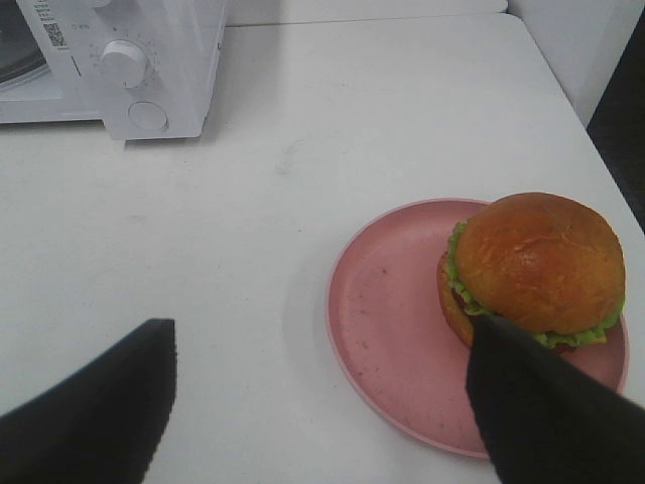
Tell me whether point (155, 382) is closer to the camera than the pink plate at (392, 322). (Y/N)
Y

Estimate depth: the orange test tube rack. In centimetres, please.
orange test tube rack not found

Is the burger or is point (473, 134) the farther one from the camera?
point (473, 134)

